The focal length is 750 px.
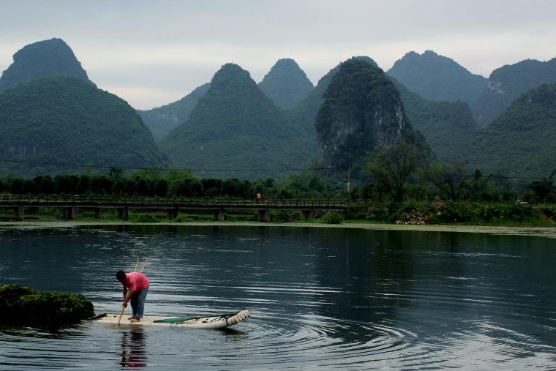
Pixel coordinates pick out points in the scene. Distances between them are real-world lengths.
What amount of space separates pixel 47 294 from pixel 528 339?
38.9 ft

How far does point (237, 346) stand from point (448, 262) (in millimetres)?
24082

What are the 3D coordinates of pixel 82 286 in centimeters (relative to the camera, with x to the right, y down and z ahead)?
(-687, 355, 2618)

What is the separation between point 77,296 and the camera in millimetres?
18941

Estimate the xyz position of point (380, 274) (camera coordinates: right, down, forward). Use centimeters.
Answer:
(433, 379, 3217)

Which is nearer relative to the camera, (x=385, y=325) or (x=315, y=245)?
(x=385, y=325)

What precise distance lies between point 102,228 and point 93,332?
53.0 meters

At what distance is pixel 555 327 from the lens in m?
19.8

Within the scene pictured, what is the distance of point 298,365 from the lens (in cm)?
1441

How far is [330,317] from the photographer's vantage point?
67.3ft

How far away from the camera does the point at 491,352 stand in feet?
53.3

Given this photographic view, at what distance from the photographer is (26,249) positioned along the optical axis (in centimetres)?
4178

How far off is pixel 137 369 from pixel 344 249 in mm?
33850

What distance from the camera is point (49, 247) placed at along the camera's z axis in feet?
144

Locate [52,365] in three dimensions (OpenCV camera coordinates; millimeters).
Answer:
(-4136, 3300, 13663)

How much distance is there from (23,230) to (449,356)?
52.4m

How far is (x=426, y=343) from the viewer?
56.3 feet

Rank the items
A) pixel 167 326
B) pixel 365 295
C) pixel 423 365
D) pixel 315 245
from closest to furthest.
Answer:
pixel 423 365 < pixel 167 326 < pixel 365 295 < pixel 315 245

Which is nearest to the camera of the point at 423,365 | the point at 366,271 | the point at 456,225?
the point at 423,365

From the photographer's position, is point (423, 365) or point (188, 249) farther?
point (188, 249)

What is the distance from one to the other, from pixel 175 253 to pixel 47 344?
2566 centimetres

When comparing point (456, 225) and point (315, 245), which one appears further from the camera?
point (456, 225)

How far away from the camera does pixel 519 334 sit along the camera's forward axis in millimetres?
18700
